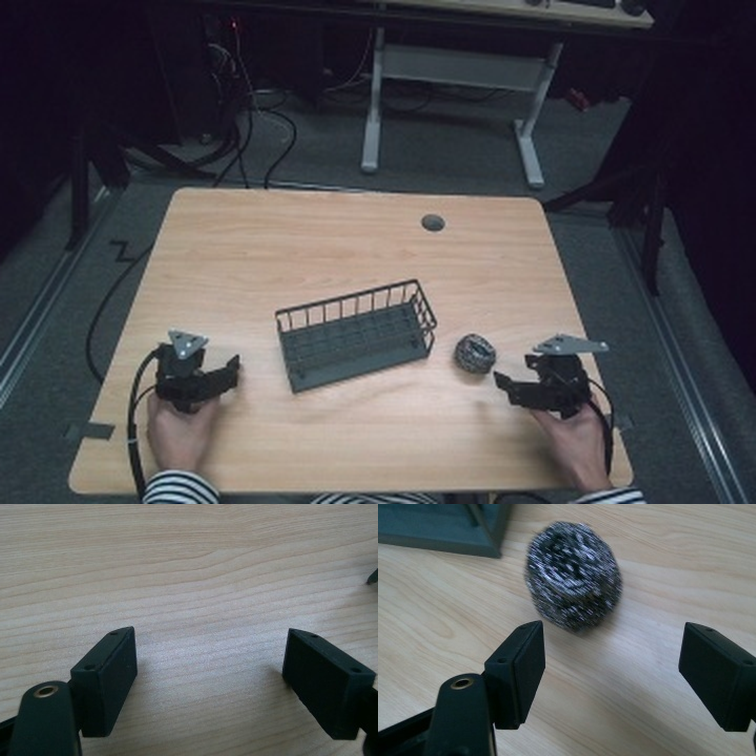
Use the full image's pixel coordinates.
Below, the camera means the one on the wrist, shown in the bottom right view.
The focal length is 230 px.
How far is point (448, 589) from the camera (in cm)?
17.6
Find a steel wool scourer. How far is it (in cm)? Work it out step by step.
Location: (574, 582)
Opposite edges: (533, 539), (608, 613)
Span in the image = √((608 − 533)² + (613 − 539)²) = 105 px
Actual span ≈ 6.2 cm
Distance from the camera = focal length × actual span / span in the image = 230 × 6.2 / 105 = 13.6 cm
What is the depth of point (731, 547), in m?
0.183
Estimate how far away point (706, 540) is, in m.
0.187
